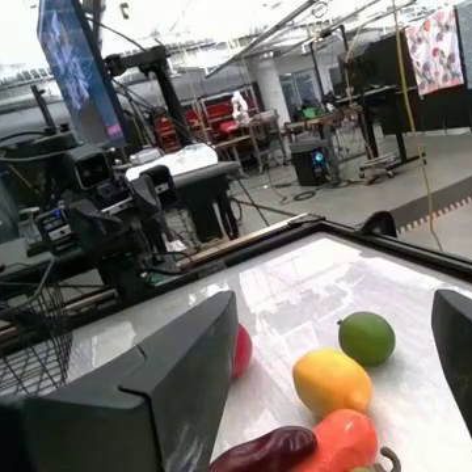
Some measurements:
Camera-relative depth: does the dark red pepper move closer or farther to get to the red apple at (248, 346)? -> Farther.
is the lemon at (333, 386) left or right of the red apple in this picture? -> Right.
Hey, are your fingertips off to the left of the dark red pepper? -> No.
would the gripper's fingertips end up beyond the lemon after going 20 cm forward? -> Yes.
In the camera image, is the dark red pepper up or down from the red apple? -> Down.
